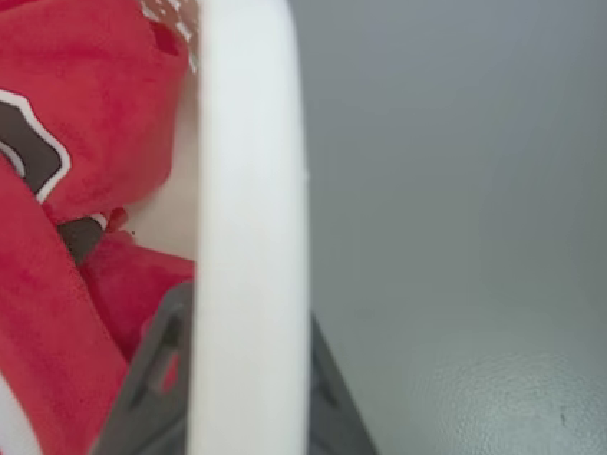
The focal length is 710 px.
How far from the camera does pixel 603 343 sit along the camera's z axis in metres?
0.221

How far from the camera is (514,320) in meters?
0.225

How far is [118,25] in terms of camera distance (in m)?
0.175

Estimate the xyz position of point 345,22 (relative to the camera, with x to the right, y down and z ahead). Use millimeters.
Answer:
(14, -68, 239)

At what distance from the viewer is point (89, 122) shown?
7.00 inches

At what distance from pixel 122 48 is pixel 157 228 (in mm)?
63

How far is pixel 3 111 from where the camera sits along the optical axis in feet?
0.562

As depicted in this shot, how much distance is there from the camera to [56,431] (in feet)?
0.534

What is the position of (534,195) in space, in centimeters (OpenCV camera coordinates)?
(7.0, -1.0, 22.7)

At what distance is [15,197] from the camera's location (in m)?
0.167

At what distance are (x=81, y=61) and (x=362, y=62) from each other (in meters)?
0.099

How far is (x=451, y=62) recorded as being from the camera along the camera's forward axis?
23.2 centimetres

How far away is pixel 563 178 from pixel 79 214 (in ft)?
0.474

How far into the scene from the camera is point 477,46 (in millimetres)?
231

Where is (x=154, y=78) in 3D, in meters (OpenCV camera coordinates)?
(-0.040, -0.040, 0.186)

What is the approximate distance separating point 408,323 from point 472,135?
0.062 meters

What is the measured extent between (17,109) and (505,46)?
14.9cm
